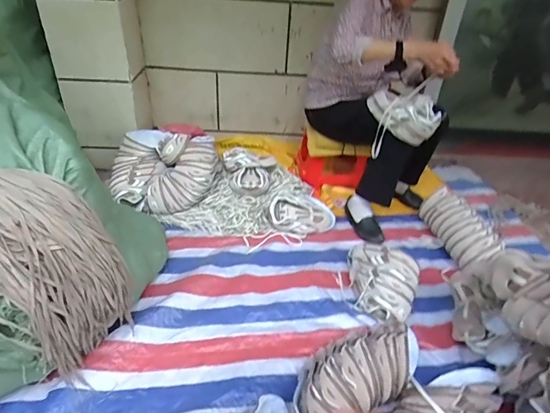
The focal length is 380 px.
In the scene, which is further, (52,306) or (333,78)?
(333,78)

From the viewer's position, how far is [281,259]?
133.7 cm

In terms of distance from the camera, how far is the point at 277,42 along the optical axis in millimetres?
1581

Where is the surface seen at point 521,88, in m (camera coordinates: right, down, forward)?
(1.488, -0.710, 2.262)

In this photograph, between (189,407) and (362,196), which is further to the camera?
(362,196)

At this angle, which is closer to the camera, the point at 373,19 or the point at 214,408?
the point at 214,408

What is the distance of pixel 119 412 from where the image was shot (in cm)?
89.2

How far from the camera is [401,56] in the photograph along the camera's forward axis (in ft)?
3.690

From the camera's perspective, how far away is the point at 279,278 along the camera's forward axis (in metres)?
1.288

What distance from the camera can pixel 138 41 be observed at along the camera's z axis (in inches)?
61.49

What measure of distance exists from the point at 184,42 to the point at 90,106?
0.469 meters

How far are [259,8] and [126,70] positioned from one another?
57.8 cm

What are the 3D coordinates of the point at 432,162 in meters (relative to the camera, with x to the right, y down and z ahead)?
(0.794, -0.223, 1.885)

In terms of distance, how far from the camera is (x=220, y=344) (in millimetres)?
1064

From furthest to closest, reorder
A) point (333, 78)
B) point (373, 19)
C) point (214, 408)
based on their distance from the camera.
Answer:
point (333, 78), point (373, 19), point (214, 408)

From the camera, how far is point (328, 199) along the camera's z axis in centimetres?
155.4

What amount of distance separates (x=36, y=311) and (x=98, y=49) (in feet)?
3.447

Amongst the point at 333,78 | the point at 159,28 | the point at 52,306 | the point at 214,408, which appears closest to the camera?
the point at 52,306

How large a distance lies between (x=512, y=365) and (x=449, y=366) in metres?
0.175

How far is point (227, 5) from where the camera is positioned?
4.908ft

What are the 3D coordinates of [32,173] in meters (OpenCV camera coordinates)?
(-0.501, -0.069, 0.774)

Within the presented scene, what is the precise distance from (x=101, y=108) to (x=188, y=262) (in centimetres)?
75.3

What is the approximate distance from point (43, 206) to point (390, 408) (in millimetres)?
890
